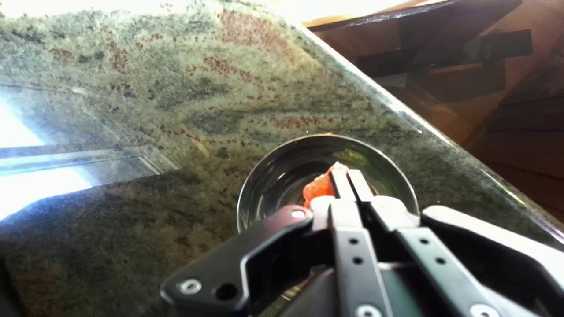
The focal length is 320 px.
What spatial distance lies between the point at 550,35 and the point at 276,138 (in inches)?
41.68

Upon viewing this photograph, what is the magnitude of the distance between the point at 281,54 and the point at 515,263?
22.5cm

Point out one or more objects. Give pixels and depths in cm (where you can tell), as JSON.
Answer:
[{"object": "orange gummy bear", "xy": [317, 189]}, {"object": "steel bowl", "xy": [259, 182], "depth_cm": 24.8}]

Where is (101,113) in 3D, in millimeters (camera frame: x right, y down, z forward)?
(-178, -45, 314)

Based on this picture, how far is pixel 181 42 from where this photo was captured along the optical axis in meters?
0.291

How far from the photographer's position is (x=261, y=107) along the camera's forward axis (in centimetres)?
28.1

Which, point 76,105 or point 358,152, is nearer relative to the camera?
point 358,152

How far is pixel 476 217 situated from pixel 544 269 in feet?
0.588

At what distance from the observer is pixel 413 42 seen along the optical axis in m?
1.014

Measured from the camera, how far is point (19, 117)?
1.098ft

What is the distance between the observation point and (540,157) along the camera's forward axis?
575 millimetres

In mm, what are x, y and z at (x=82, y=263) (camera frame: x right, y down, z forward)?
(-209, 108, 335)

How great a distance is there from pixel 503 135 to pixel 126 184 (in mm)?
839

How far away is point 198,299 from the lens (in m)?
0.082

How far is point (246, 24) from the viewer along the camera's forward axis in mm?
277

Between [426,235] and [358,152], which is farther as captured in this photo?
[358,152]

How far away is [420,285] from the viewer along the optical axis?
86mm
